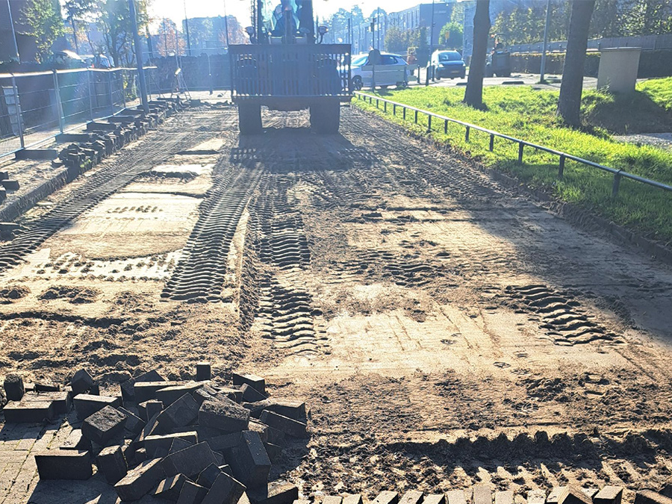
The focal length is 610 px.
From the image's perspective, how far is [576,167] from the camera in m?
11.4

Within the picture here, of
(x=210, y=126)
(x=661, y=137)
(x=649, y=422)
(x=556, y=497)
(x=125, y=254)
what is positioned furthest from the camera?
(x=210, y=126)

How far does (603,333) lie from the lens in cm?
543

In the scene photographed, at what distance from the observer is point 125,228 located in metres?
8.54

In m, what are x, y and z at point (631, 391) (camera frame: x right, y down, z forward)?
(2.18, 1.03, 4.53)

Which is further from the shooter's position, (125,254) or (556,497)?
(125,254)

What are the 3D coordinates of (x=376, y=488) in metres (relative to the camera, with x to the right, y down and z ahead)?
(0.24, 1.39, 3.58)

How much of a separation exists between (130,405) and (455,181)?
27.9 feet

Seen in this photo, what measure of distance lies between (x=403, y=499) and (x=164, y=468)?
1369 millimetres

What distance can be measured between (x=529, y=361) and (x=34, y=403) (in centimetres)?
374

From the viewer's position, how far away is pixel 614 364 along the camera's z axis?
490cm

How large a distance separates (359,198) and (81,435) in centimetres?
703

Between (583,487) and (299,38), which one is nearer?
(583,487)

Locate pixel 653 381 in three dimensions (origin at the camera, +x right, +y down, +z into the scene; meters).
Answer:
(2.42, 0.98, 4.66)

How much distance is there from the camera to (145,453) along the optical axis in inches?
143

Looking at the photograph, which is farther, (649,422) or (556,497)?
(649,422)

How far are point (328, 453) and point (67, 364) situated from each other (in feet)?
7.86

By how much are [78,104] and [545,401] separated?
17.2 m

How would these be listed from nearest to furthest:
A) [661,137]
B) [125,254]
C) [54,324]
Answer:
1. [54,324]
2. [125,254]
3. [661,137]

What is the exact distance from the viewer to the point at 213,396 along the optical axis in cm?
401

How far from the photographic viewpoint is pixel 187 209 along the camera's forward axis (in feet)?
31.2

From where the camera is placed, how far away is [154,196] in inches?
408

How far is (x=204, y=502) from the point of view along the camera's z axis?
3229 mm
